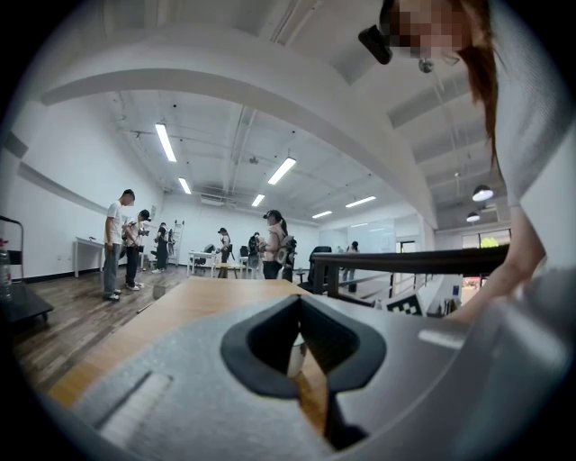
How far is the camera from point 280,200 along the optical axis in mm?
5304

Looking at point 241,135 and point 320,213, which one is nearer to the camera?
point 241,135

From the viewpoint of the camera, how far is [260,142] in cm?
268.6

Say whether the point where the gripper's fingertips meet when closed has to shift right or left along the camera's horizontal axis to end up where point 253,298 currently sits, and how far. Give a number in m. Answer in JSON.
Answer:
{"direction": "left", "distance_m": 0.193}

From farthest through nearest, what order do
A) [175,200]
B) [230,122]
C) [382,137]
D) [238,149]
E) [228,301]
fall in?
[175,200] → [238,149] → [230,122] → [382,137] → [228,301]

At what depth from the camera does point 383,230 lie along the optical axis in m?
4.29

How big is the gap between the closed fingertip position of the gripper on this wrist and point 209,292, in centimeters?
72.1

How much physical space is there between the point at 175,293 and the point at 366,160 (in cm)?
194.7

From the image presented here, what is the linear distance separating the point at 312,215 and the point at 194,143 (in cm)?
458.5

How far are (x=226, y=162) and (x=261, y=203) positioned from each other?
2229 mm

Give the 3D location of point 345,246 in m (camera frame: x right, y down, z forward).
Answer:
(2.075, 0.663, 4.884)

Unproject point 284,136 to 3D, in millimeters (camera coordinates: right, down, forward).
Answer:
(-110, -1930, 2511)

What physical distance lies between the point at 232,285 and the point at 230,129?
2744 millimetres

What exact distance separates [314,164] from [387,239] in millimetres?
3566

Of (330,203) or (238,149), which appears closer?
(238,149)

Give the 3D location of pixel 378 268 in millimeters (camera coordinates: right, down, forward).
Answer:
(370, 168, 499)

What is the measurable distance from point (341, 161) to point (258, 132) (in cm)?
209.0

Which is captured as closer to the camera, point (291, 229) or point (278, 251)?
point (278, 251)

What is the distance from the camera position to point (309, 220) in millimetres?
5438

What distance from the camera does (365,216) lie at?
4.79m

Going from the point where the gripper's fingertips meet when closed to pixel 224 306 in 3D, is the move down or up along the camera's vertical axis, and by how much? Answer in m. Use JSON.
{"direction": "down", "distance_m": 0.263}

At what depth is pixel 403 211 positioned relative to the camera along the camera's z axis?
4.02m

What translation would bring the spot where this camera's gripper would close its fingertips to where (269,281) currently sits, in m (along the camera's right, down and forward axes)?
(-0.176, 0.379, 0.952)

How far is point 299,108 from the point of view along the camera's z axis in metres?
0.82

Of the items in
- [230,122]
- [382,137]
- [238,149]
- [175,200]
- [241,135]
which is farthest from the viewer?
[175,200]

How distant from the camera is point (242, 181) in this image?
4.31 metres

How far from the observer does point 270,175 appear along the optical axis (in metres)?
3.91
